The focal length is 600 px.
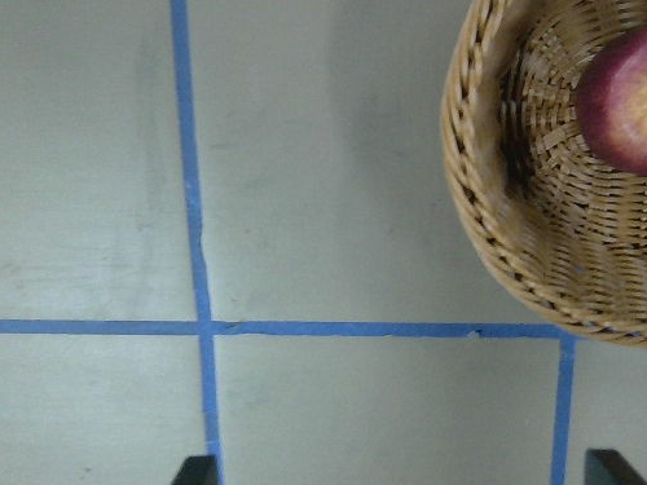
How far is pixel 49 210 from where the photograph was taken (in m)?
0.40

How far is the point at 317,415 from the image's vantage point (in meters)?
0.41

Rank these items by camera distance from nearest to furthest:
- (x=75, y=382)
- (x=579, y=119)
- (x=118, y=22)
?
(x=579, y=119) → (x=118, y=22) → (x=75, y=382)

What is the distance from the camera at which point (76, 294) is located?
0.41m

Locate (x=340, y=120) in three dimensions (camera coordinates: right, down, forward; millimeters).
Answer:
(11, -73, 363)

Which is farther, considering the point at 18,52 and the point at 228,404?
the point at 228,404

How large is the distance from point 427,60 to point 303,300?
0.17 m

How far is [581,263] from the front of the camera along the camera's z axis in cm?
33.5

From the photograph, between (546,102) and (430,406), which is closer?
(546,102)

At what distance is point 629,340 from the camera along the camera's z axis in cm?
30.7

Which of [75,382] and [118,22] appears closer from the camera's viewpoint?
[118,22]

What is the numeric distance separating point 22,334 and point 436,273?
0.28m

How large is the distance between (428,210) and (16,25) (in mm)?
272

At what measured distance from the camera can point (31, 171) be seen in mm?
390

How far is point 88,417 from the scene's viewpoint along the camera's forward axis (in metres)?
0.43

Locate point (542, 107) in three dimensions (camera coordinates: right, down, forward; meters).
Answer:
(0.124, -0.076, 0.335)

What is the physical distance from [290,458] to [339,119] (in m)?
0.23

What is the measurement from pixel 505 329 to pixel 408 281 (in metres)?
0.07

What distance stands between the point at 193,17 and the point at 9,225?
180 mm

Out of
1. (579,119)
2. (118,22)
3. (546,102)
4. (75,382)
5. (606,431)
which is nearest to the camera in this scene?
(579,119)

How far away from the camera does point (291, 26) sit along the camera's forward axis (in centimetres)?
35.4

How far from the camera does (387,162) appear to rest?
14.42 inches

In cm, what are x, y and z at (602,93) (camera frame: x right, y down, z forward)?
(13.1, -7.0, 27.9)
